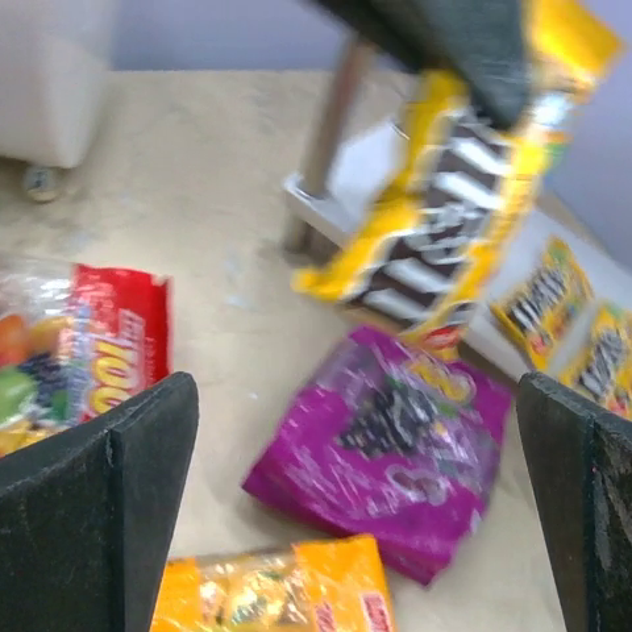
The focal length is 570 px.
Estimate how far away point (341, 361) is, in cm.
39.0
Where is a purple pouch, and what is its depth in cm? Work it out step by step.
Location: (378, 466)
Edges: (295, 398), (487, 496)
Span in pixels = sqrt((487 - 295)^2 + (496 - 398)^2) = 216 px
Physical span ≈ 13.9 cm
Depth = focal length * physical span / span in pixels = 570 * 13.9 / 216 = 36.7 cm
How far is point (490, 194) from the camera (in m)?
0.172
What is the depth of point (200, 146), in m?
0.565
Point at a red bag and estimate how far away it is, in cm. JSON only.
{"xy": [5, 342], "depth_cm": 31.0}
